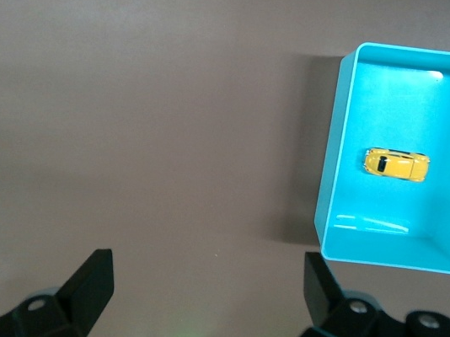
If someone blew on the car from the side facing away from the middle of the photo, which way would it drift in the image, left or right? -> Left
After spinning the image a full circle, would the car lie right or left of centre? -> Right
